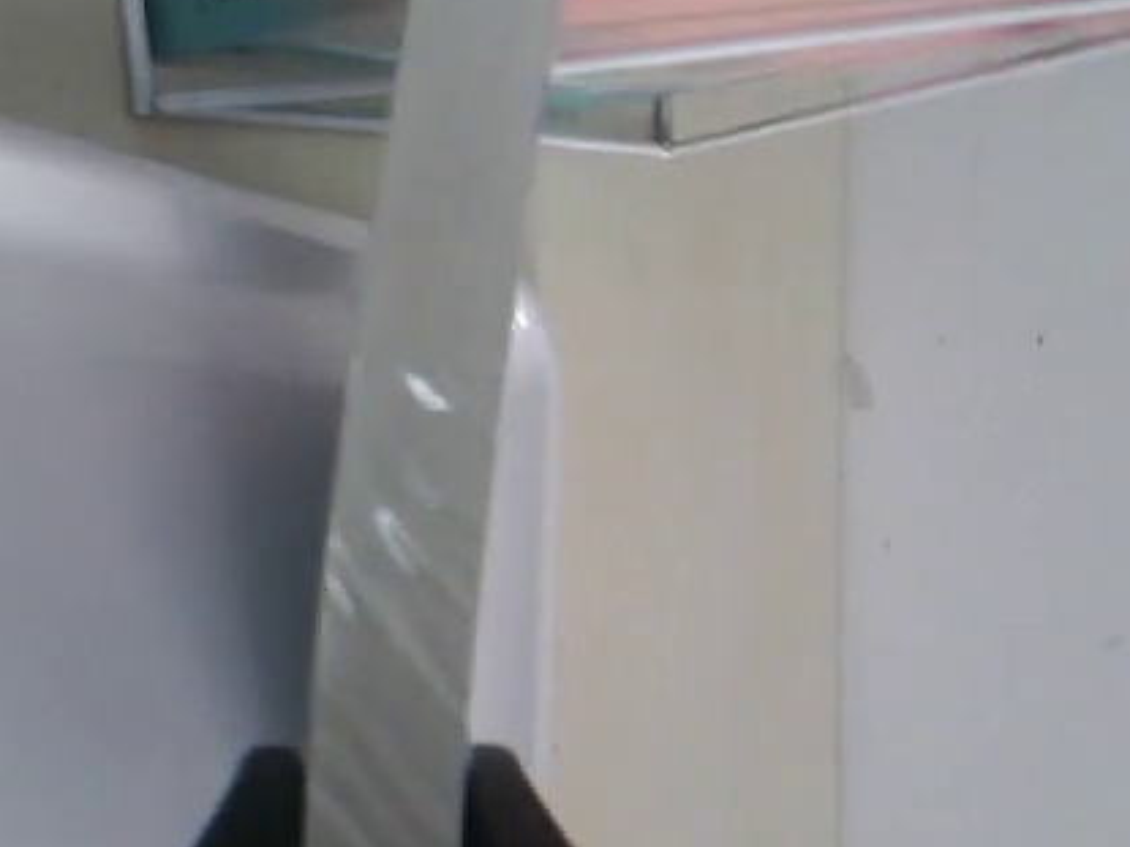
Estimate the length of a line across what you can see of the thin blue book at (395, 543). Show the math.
Physical size: about 1.1 cm
Endpoints: (327, 537), (484, 552)
Size in pixels = sqrt((484 - 327)^2 + (552 - 537)^2) = 158 px
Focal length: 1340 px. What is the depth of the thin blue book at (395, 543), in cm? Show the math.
Depth = focal length * physical size / size in pixels = 1340 * 1.1 / 158 = 9.3 cm
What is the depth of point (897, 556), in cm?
47.8
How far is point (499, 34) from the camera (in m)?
0.097
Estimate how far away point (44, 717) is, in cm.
24.7
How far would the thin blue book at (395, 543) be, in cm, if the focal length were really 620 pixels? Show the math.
Depth = focal length * physical size / size in pixels = 620 * 1.1 / 158 = 4.3 cm
